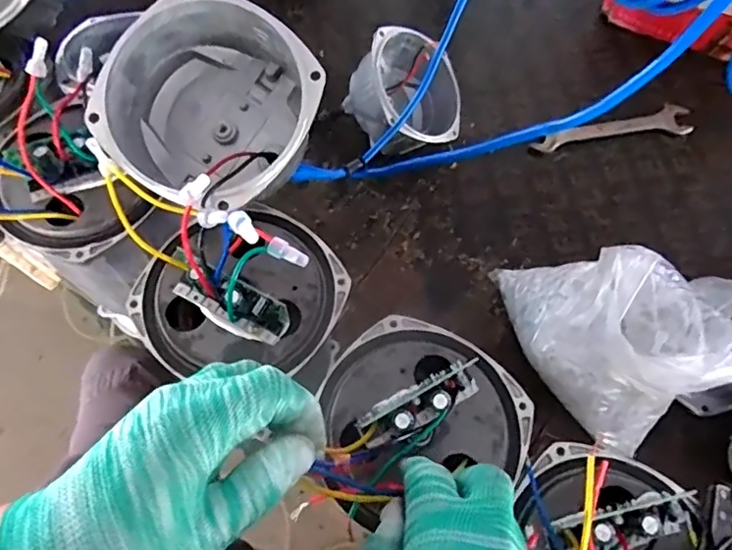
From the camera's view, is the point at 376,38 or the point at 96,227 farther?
the point at 376,38

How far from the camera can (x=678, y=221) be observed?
683 mm

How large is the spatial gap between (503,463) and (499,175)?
0.423m

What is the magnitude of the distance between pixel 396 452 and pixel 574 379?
0.906 feet

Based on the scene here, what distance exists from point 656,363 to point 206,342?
35.3 cm

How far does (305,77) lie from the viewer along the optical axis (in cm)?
35.0

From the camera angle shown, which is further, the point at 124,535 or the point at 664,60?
the point at 664,60

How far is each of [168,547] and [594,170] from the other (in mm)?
638

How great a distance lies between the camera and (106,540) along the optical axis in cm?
22.7

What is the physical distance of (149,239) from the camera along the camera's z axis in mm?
410

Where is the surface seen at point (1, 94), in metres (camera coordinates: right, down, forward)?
(-0.291, -0.144, 0.441)

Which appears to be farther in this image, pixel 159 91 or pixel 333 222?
pixel 333 222

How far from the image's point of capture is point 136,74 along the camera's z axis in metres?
0.376

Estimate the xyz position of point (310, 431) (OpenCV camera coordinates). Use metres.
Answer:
(-0.027, 0.077, 0.273)

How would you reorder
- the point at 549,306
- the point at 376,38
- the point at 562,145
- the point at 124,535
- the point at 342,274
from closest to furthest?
the point at 124,535
the point at 342,274
the point at 549,306
the point at 376,38
the point at 562,145

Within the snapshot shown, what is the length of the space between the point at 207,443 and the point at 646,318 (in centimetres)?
46.4

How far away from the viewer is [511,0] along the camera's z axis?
0.819 m

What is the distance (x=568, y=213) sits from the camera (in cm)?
66.4

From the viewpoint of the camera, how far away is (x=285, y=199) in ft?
2.239

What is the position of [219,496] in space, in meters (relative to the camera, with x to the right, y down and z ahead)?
(-0.065, 0.098, 0.245)

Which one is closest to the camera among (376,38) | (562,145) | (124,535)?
(124,535)

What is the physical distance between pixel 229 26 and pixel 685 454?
1.988 ft

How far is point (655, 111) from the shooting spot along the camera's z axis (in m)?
0.741
